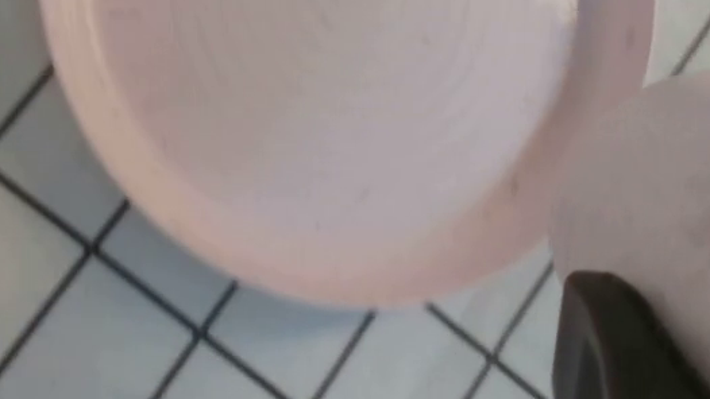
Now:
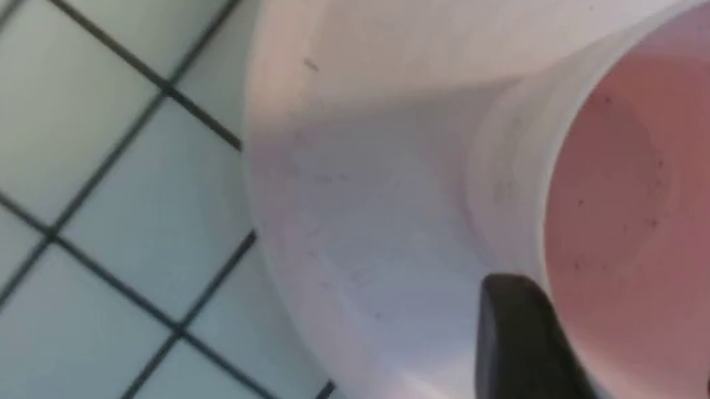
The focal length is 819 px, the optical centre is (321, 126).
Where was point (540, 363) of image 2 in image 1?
on the gripper
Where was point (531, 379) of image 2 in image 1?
on the gripper
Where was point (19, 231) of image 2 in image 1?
out of view
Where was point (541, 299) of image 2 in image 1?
on the gripper
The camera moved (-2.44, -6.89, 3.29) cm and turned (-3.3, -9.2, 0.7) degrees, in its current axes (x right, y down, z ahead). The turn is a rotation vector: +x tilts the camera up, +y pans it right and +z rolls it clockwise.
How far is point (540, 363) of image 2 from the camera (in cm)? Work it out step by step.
Same point in image 1: it moves with the camera, so can't triangulate
Depth by eye: about 8.7 cm
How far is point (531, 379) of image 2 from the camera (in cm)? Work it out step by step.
Same point in image 1: it moves with the camera, so can't triangulate
Depth by eye: about 8.4 cm
